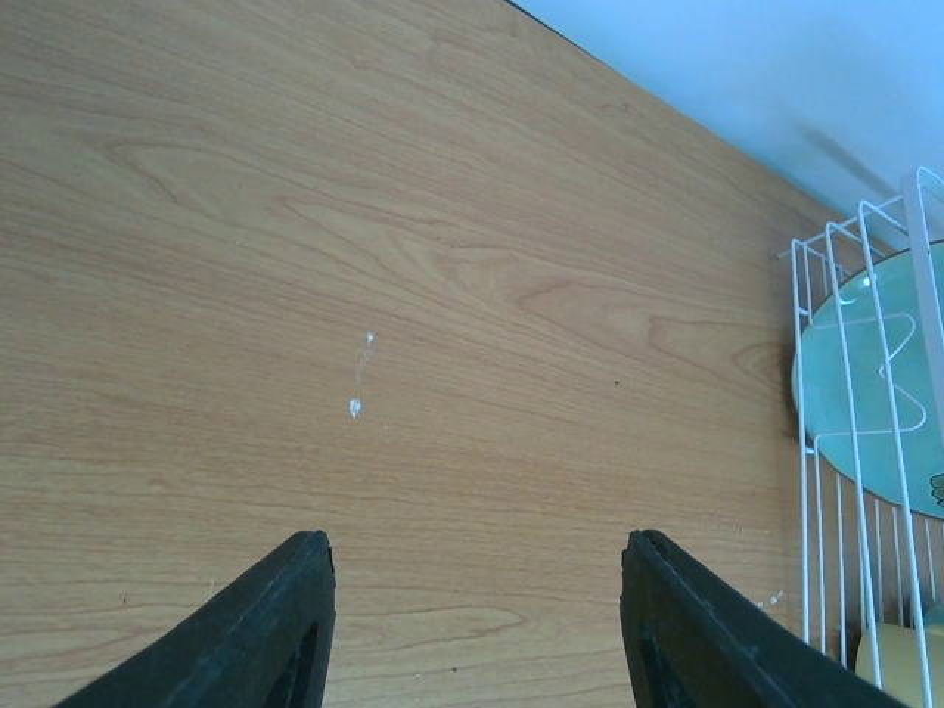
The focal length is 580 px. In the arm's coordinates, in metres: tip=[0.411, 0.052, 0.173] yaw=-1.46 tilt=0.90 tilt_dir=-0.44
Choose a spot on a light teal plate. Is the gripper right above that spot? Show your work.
Light teal plate: at (823, 379)
Spot straight below the gripper: (251, 548)
Gap right in the image: about 0.402 m
Gap up in the image: about 0.116 m
Image right, in the arm's axes = (cos(yaw), sin(yaw)) = (cos(-1.46), sin(-1.46)) = (0.111, -0.994)
Image up, in the arm's axes = (-sin(yaw), cos(yaw)) = (0.994, 0.111)
Move = gap right * image right + gap up * image up = 0.402 * (0.111, -0.994) + 0.116 * (0.994, 0.111) = (0.160, -0.387) m
Goal = tip + move = (0.411, 0.052) + (0.160, -0.387) = (0.571, -0.335) m
Length of the move = sqrt(0.160^2 + (-0.387)^2) = 0.419 m
Lined up (within 0.02 m)? 0.419 >= 0.02, so no
